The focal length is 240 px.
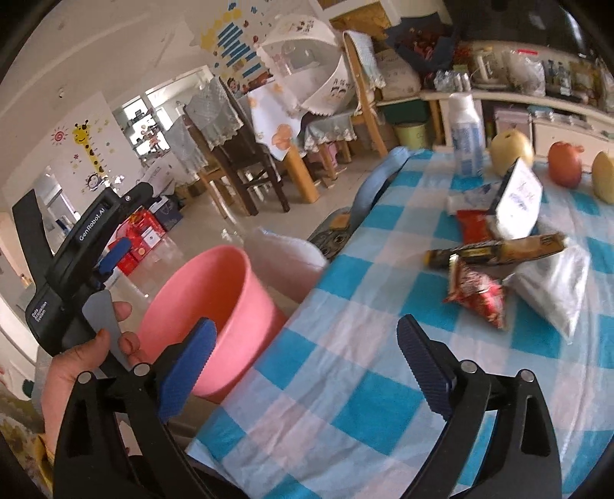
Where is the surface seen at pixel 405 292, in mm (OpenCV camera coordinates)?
(95, 38, 219)

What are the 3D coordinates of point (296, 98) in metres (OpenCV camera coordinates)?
(-0.065, -0.779, 1.001)

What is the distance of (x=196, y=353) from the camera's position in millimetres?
88

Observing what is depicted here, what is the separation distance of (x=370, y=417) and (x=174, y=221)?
318.0 centimetres

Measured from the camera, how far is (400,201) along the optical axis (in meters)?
0.332

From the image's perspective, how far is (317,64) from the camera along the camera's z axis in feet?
3.774

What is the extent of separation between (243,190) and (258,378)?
5.050ft

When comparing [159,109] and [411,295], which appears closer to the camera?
[411,295]

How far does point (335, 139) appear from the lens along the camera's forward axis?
1316mm

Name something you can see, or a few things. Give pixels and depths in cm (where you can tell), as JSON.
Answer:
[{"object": "pale cushion", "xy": [292, 261], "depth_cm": 33.1}, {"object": "blue-and-white checked tablecloth", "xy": [345, 384], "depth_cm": 17.5}, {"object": "white card", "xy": [518, 199]}, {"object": "yellow pear", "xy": [510, 151]}, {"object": "long dark-and-gold wrapper", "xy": [499, 251], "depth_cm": 16.6}, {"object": "clear plastic bag", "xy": [553, 284]}]

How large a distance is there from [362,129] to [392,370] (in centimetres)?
153.0

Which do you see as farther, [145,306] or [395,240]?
[145,306]

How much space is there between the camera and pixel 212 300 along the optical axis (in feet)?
1.206

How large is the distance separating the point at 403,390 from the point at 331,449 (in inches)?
2.87

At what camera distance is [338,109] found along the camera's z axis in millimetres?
1180

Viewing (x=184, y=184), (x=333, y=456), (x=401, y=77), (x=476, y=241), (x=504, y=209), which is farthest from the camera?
(x=184, y=184)

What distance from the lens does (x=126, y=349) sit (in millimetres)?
137

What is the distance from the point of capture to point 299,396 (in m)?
0.181
